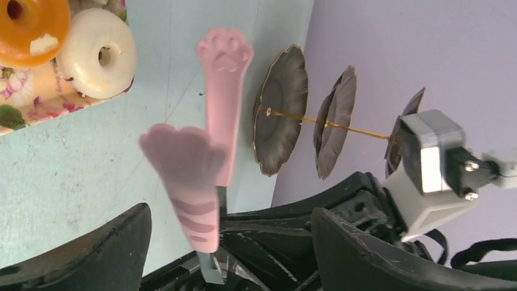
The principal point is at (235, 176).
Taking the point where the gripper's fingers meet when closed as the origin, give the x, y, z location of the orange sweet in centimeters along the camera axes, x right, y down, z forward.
[-13.6, -10.6, 3.5]

